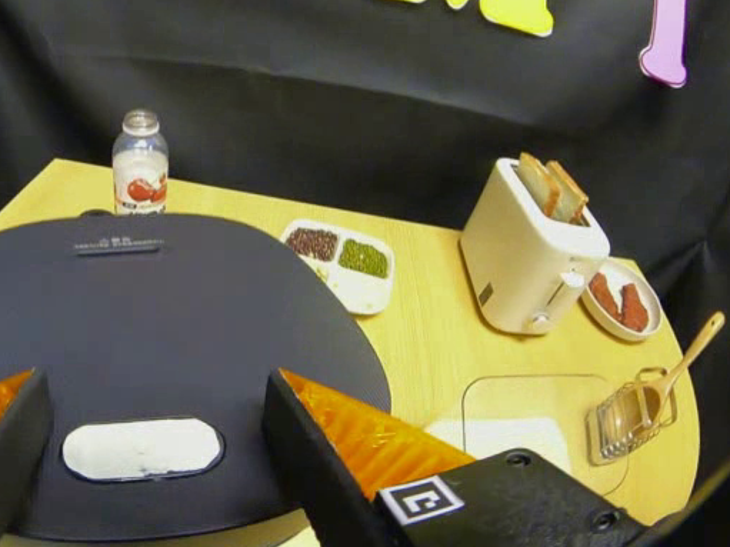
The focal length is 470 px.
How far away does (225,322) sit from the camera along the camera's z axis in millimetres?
186

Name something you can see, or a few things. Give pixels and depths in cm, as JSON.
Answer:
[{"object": "closed rice cooker", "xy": [132, 350], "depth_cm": 15.8}, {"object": "white button", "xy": [142, 449], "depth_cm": 12.6}, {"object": "wooden table", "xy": [436, 350], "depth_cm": 50.0}]

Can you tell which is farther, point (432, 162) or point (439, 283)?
point (432, 162)

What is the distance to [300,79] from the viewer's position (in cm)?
60.5

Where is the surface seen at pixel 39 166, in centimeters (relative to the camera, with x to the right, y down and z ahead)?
(-55.1, -20.2, 61.3)

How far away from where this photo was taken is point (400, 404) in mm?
431

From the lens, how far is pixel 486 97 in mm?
674

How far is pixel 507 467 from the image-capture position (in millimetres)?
96

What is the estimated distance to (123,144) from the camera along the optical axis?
1.268ft

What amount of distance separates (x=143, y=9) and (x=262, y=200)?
371mm

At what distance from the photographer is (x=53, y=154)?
1.985 ft

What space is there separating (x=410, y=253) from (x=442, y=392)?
9.42 inches

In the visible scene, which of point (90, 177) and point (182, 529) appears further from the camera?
point (90, 177)

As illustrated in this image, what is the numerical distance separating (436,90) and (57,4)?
0.606 meters

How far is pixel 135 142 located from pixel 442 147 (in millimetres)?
490

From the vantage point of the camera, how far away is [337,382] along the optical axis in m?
0.179

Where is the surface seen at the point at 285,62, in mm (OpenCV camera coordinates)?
(-97, -342, 585)

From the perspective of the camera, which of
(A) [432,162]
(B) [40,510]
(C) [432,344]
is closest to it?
(B) [40,510]
